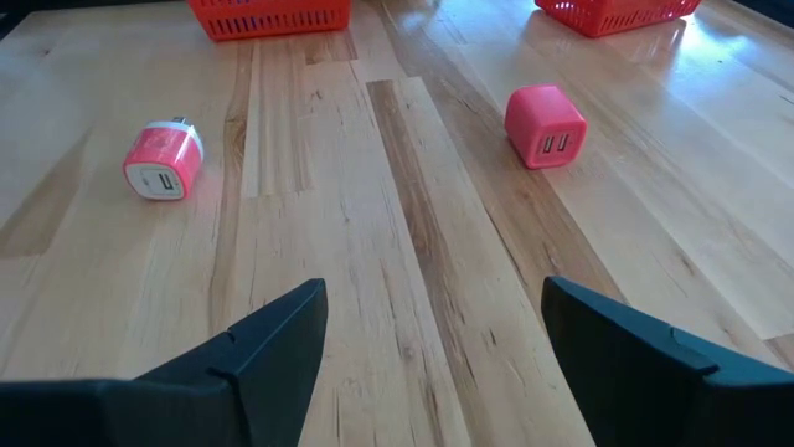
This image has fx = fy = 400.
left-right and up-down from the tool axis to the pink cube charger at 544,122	right by 0.065 metres, up by 0.030 metres
